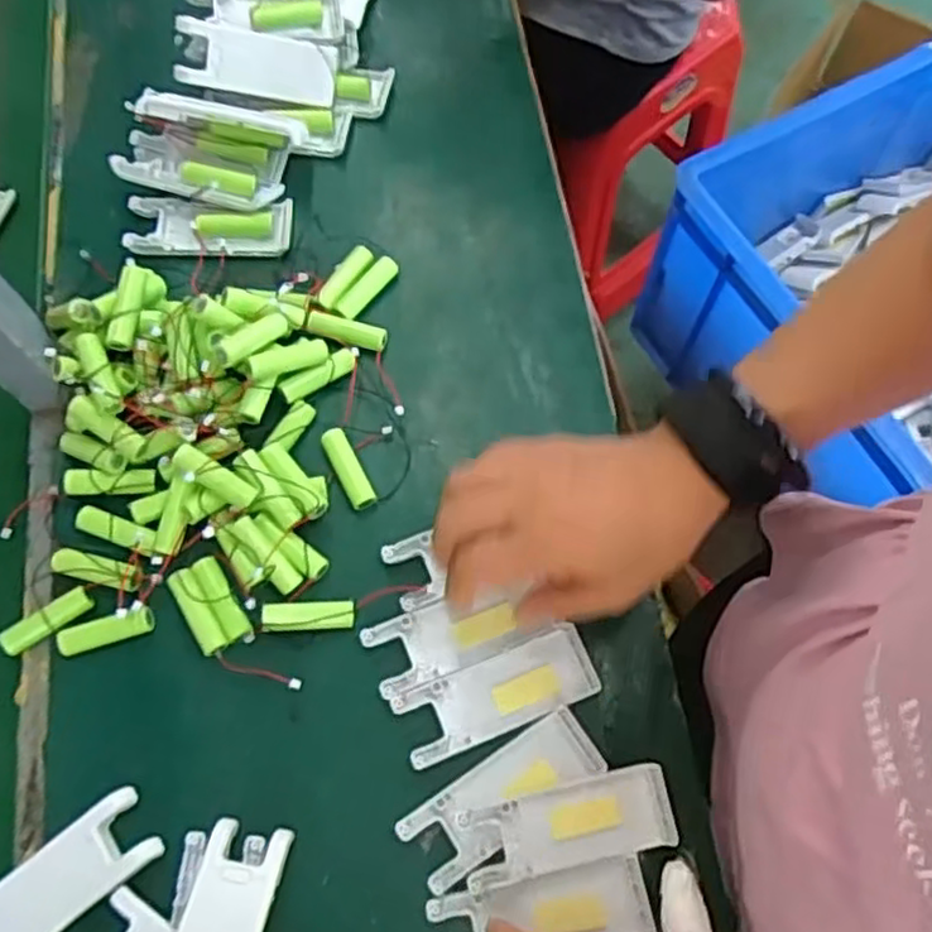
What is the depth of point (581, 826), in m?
0.414
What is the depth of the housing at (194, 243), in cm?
55.0
